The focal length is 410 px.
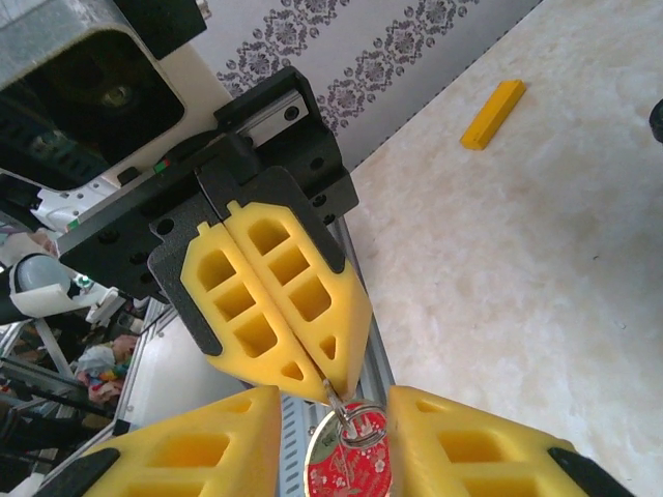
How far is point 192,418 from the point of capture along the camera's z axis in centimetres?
7.4

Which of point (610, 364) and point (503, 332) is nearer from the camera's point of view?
point (610, 364)

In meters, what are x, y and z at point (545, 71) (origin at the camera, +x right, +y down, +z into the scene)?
(0.243, -0.206, 0.459)

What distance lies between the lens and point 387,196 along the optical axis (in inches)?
21.56

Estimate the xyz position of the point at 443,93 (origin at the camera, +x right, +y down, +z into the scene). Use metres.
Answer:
(0.163, -0.231, 0.588)

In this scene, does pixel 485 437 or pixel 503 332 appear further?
pixel 503 332

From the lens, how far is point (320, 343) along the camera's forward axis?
0.116 m

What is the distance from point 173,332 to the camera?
0.815m

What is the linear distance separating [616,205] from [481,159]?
0.538 feet

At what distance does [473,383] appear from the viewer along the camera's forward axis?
0.319m

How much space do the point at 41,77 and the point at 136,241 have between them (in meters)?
0.063

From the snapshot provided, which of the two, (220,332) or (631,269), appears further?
(631,269)

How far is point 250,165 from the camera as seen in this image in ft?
0.422

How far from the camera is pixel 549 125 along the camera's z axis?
1.349 feet

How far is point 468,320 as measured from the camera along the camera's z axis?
0.354 metres

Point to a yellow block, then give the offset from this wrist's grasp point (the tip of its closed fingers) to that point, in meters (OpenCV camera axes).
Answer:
(494,115), offset (0.183, -0.190, 0.364)

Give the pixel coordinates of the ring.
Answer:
(357, 425)

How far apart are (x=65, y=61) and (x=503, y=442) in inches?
4.41

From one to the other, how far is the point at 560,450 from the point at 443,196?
0.425m
